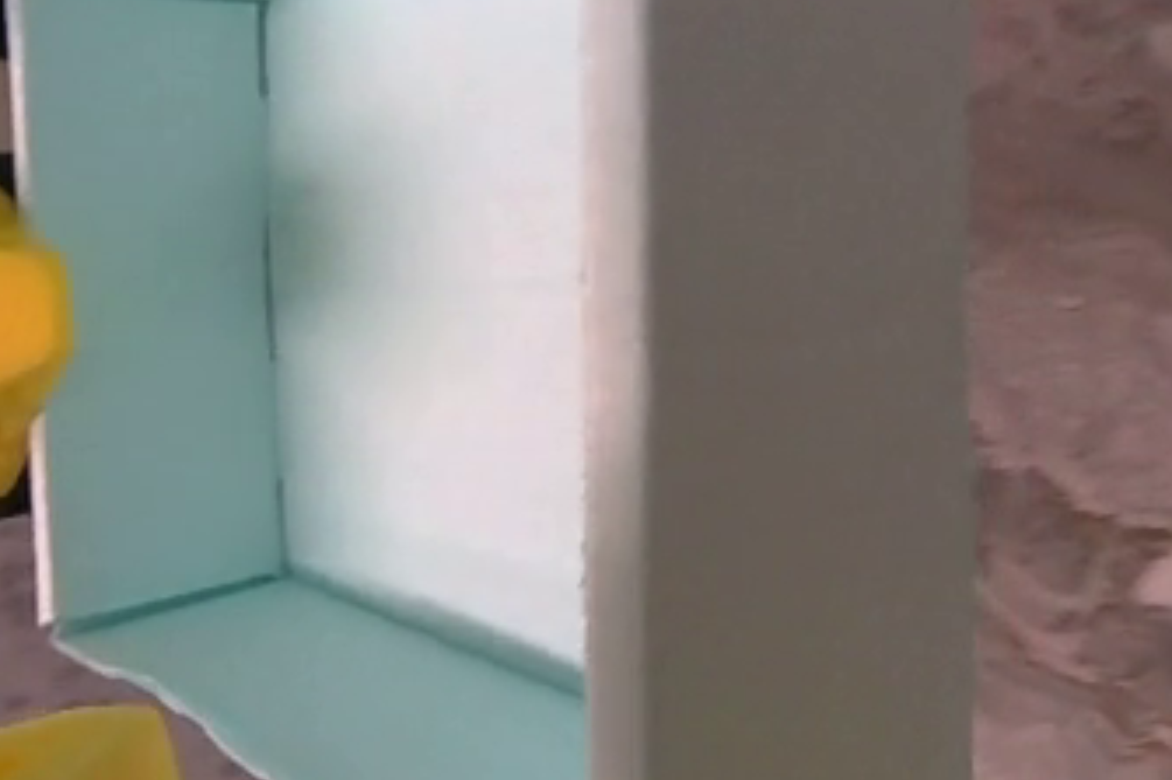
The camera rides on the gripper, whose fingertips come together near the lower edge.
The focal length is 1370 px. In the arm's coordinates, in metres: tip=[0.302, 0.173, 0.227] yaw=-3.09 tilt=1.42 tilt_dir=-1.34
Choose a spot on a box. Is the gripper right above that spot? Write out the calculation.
Box: pixel (771, 348)
Spot straight below the gripper: (737, 756)
Gap right in the image ≈ 0.016 m
Gap up in the image ≈ 0.021 m
Image right, in the arm's axes = (cos(yaw), sin(yaw)) = (cos(-3.09), sin(-3.09)) = (-0.999, -0.052)
Image up, in the arm's axes = (-sin(yaw), cos(yaw)) = (0.052, -0.999)
Move = gap right × image right + gap up × image up = 0.016 × (-0.999, -0.052) + 0.021 × (0.052, -0.999) = (-0.015, -0.022) m
Target = tip + move = (0.302, 0.173) + (-0.015, -0.022) = (0.287, 0.151) m
Length of the move = √((-0.015)² + (-0.022)²) = 0.027 m
Lined up (within 0.02 m)? 0.027 ≥ 0.02, so no
